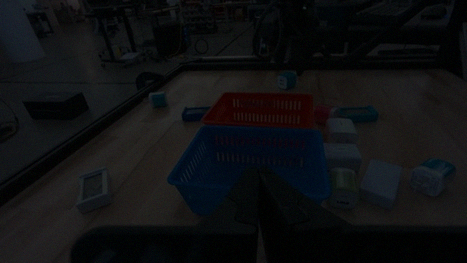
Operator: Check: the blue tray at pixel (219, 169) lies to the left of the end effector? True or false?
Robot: true
